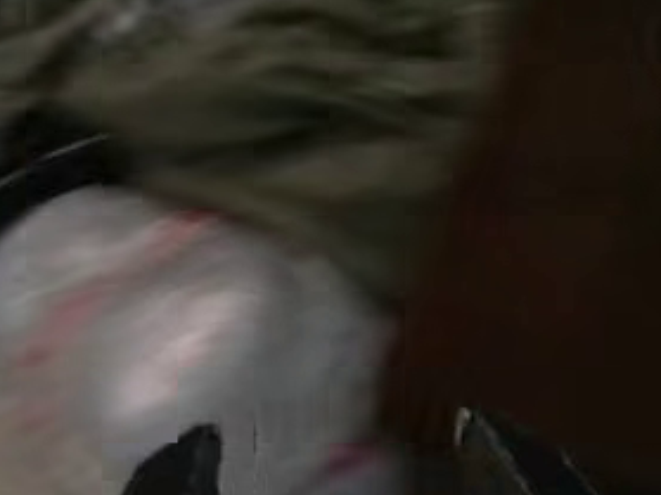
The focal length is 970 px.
Q: How far from the camera would you say the spot at 629,235 is? Reply in plain English.
A: The camera is 28.7 centimeters from the spot at 629,235.
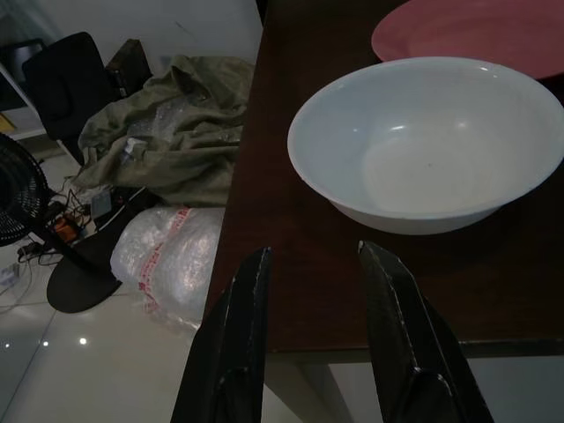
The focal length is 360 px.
Q: How far from the camera would you say the spot at 531,247 is? Reply in plain English.
A: The camera is 20.4 centimeters from the spot at 531,247.
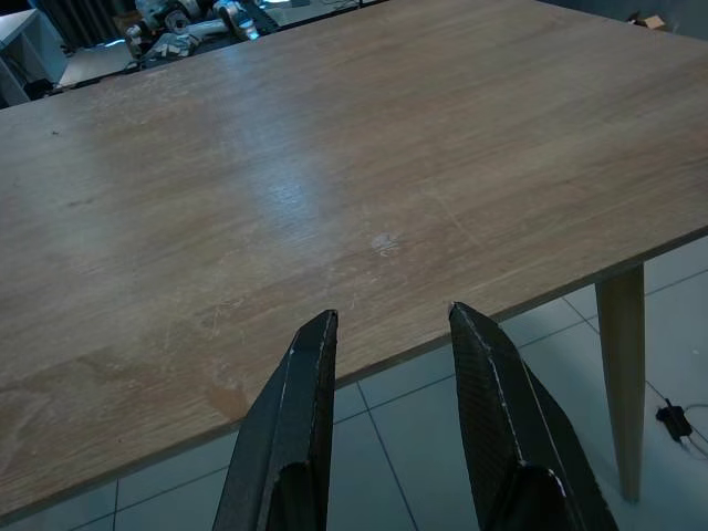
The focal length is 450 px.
Q: How far from the camera would you say the spot at 83,460 is? Reply in plain English.
A: The camera is 17.6 centimeters from the spot at 83,460.
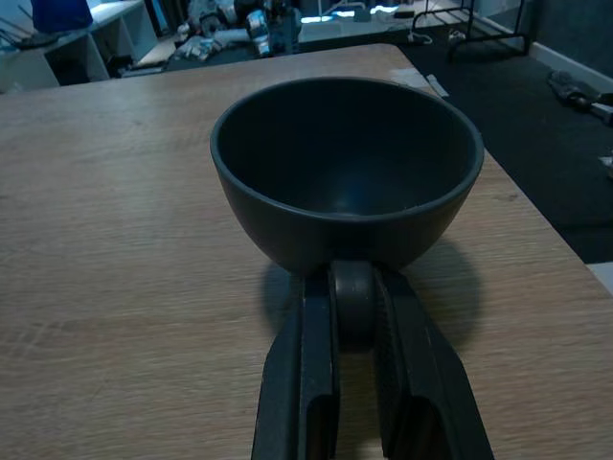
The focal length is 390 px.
Q: How far from the camera would you say the spot at 560,252 is? Reply in plain English.
A: The camera is 17.0 centimeters from the spot at 560,252.
